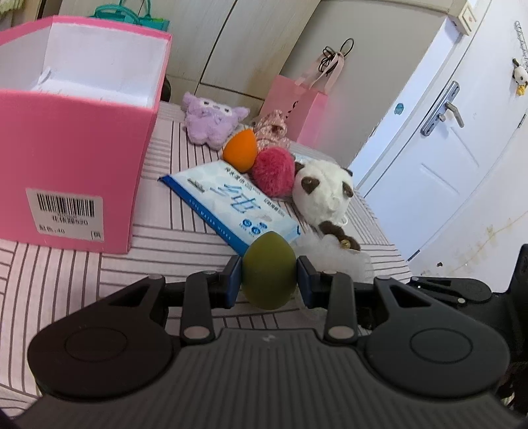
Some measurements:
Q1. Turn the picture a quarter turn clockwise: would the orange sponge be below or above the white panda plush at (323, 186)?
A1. above

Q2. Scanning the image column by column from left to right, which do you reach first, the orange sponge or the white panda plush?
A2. the orange sponge

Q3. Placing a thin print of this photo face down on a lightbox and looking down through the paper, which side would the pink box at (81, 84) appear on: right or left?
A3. right

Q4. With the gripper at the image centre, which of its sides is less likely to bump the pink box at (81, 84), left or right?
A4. right

